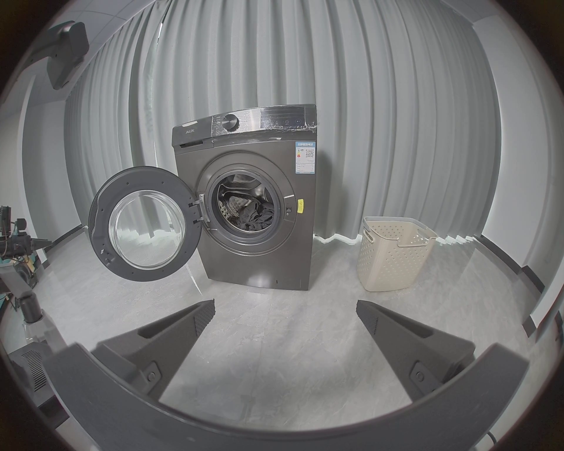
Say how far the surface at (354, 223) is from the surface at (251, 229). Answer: Close to 84.1 centimetres.
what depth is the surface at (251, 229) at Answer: Roughly 75.2 centimetres from the viewpoint.
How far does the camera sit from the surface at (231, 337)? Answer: 53.9 centimetres or so.
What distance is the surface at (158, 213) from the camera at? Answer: It's 129.4 centimetres away.
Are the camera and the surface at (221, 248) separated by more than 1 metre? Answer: no
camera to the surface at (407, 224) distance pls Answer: The depth is 77.4 centimetres.
